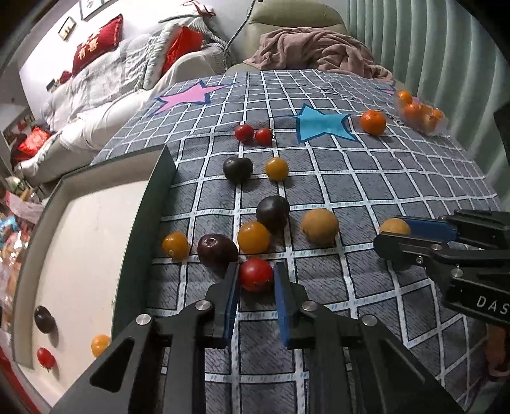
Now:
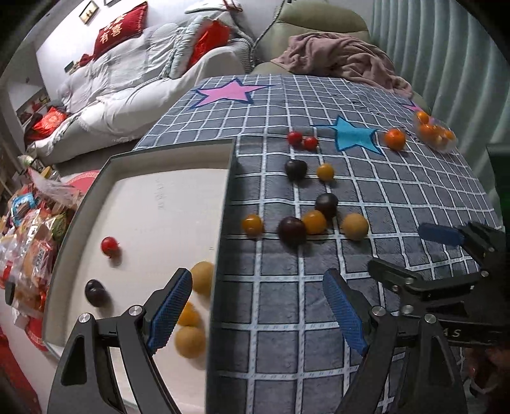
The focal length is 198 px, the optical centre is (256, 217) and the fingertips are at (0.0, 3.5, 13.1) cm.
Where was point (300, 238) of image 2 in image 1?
[227, 262]
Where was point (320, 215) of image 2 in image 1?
[260, 227]
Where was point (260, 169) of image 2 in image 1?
[199, 175]
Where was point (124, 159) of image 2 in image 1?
[73, 178]
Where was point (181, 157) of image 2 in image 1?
[117, 171]
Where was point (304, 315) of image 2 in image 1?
[239, 365]
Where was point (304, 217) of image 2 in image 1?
[240, 231]
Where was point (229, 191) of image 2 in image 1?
[151, 207]
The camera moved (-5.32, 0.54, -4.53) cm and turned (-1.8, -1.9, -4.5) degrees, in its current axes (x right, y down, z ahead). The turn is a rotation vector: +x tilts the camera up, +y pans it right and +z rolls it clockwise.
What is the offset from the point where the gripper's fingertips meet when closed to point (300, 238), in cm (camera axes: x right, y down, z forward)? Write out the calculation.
Same point in image 1: (227, 262)
Lens distortion: small
With the camera's turn undone = (227, 262) rotated by (1.8, 1.9, 4.5) degrees = (231, 253)
Parallax in x = 231 - 300 = -69 px
Pixels from centre = 231 - 256 = -25 px
Depth = (focal length * move right - pixels from centre * move ahead) / parallax = (198 * (-5.32) - (-25) * (-4.53)) / (-69) = (-1053.36 - 113.25) / (-69) = -1166.61 / (-69) = 16.9 cm
Right of the camera = (x - centre x) * depth / focal length = (300 - 256) * 16.9 / 198 = 3.8 cm
Down from the camera = (y - centre y) * depth / focal length = (238 - 217) * 16.9 / 198 = 1.8 cm
From the fingertips = (right, down, depth) - fingertips = (3.8, 1.8, 16.9) - (0.0, 3.5, 13.1) = (3.8, -1.7, 3.8) cm
Between the fingers? no
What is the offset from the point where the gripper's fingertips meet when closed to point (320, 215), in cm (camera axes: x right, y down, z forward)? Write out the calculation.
Same point in image 1: (260, 227)
Lens distortion: small
With the camera's turn undone = (260, 227) rotated by (1.8, 1.9, 4.5) degrees = (266, 221)
Parallax in x = 266 - 320 = -54 px
Pixels from centre = 266 - 256 = 10 px
Depth = (focal length * move right - pixels from centre * move ahead) / parallax = (198 * (-5.32) - 10 * (-4.53)) / (-54) = (-1053.36 - (-45.3)) / (-54) = -1008.06 / (-54) = 18.7 cm
Right of the camera = (x - centre x) * depth / focal length = (320 - 256) * 18.7 / 198 = 6.0 cm
Down from the camera = (y - centre y) * depth / focal length = (215 - 217) * 18.7 / 198 = -0.2 cm
From the fingertips = (right, down, depth) - fingertips = (6.0, -0.2, 18.7) - (0.0, 3.5, 13.1) = (6.0, -3.7, 5.6) cm
Between the fingers? no
